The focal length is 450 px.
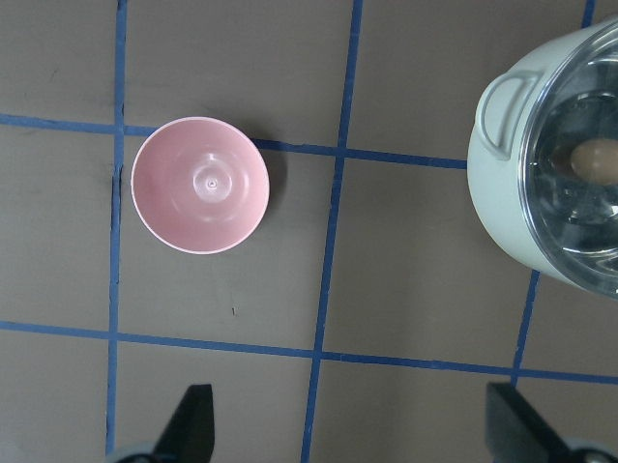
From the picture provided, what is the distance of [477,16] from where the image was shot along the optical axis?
0.460 m

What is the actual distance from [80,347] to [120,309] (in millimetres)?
69

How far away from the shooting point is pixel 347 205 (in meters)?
0.496

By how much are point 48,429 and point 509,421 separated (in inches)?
23.40

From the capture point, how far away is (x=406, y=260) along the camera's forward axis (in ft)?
1.665

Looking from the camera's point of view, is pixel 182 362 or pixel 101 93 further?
pixel 182 362

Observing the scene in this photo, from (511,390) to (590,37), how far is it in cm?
33.0

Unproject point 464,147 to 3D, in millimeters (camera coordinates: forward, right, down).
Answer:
(484, 169, -91)

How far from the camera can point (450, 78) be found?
0.471 m

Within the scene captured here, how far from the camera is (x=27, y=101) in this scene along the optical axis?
0.475 meters

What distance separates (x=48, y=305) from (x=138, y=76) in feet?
0.921

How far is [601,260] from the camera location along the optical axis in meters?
0.432

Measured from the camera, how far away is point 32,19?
1.510 ft

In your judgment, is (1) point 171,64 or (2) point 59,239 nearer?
(1) point 171,64

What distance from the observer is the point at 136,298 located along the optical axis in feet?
1.693

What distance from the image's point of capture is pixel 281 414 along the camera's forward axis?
1.784 ft

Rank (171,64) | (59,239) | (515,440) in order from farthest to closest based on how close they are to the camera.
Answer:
(59,239) > (171,64) > (515,440)

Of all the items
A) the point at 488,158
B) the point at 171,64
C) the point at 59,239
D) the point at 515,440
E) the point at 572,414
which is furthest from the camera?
the point at 572,414

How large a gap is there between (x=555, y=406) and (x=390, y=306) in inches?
9.58

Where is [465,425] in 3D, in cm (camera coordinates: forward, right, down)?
(54.6, 19.2, 23.9)

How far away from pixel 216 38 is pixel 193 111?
0.078 m

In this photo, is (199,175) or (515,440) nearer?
(515,440)

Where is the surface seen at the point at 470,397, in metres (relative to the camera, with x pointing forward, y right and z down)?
(0.539, 0.195, 0.202)
